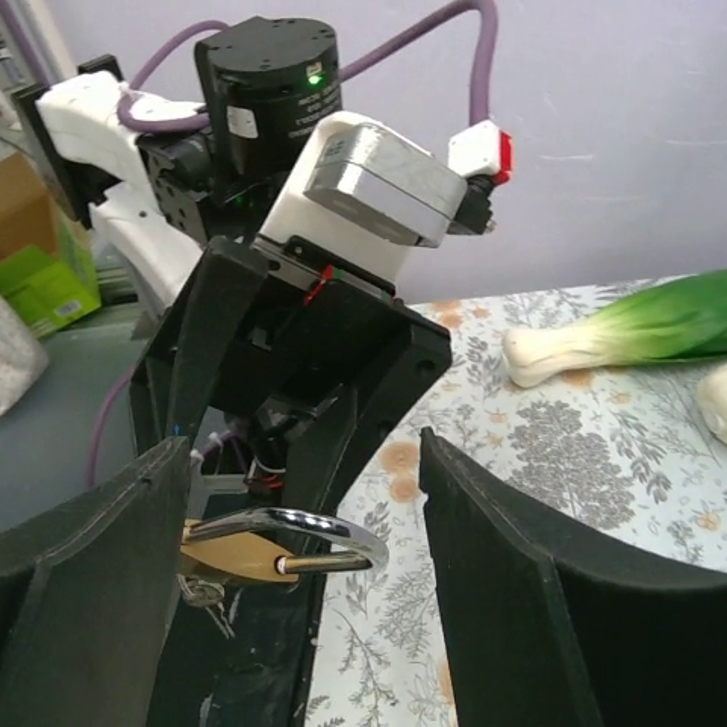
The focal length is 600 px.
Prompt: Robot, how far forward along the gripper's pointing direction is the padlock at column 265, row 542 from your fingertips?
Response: 1.5cm.

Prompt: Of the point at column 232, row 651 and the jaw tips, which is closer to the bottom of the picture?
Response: The point at column 232, row 651.

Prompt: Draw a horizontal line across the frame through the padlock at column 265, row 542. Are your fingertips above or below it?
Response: Above.

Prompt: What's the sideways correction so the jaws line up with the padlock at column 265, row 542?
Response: Left: 1.6cm.

